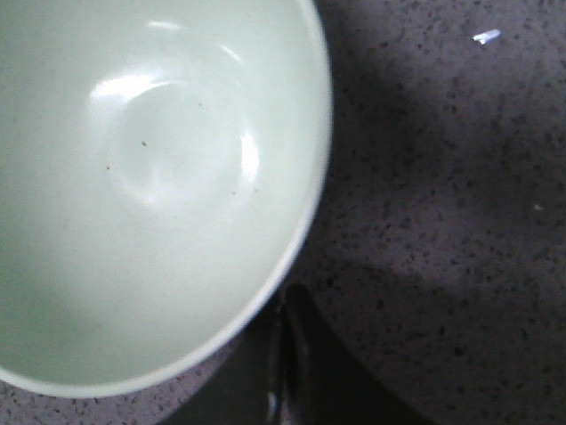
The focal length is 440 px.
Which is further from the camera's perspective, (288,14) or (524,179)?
(524,179)

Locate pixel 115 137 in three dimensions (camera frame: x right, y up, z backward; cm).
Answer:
(-6.0, 2.7, -15.6)

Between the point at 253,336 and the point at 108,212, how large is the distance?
0.295ft

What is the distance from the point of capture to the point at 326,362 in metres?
0.078

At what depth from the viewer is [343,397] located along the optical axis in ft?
0.220

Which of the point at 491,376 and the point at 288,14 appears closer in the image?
the point at 288,14

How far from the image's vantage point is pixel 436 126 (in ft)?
0.464

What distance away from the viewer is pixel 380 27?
0.147m

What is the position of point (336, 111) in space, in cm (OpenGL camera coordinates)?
(1.8, 3.4, -14.9)

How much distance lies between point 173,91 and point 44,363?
0.093m

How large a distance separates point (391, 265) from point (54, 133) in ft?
0.406

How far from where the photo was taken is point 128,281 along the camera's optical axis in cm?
14.3

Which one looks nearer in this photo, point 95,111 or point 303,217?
point 303,217

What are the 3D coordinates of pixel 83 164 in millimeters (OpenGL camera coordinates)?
(-71, 17, -156)

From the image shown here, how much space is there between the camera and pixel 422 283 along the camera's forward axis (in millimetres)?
141

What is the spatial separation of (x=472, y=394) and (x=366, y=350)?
0.109 feet

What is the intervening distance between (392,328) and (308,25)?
3.75 inches

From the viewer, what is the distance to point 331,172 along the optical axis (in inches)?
5.87

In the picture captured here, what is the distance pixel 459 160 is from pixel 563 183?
0.030 m

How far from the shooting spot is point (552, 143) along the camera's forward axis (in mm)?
133

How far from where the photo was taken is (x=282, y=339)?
0.295ft
